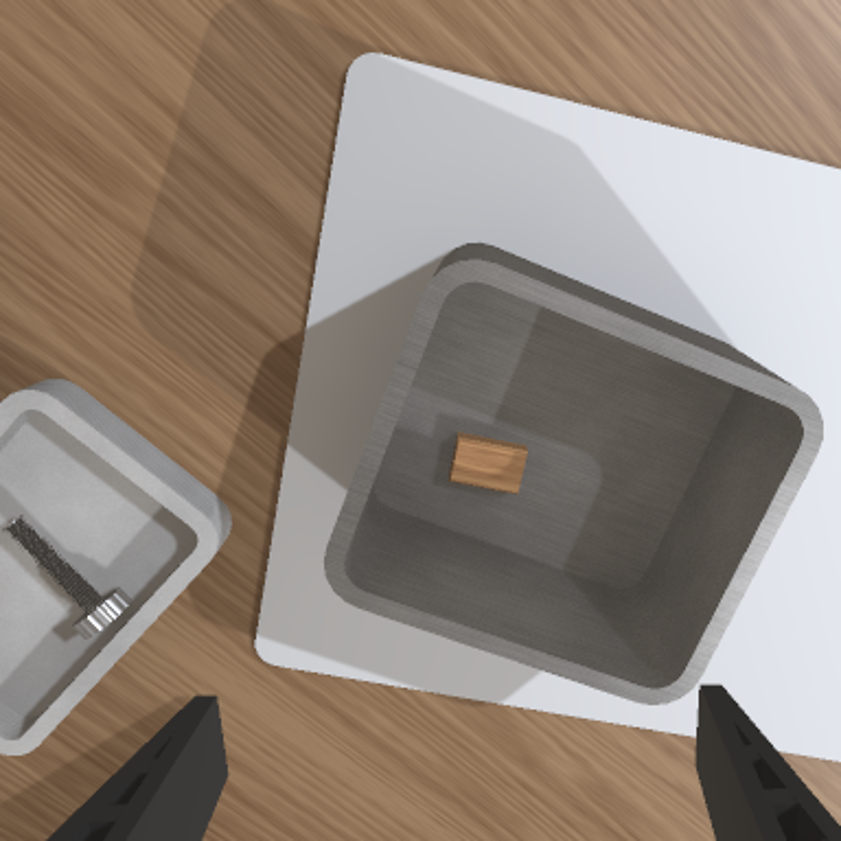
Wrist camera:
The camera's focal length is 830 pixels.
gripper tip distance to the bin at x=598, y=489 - 0.164m
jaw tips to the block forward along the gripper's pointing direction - 0.148m
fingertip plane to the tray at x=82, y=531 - 0.154m
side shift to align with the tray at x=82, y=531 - Left by 0.144m
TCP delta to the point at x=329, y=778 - Left by 0.065m; down by 0.144m; forward by 0.156m
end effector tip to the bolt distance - 0.209m
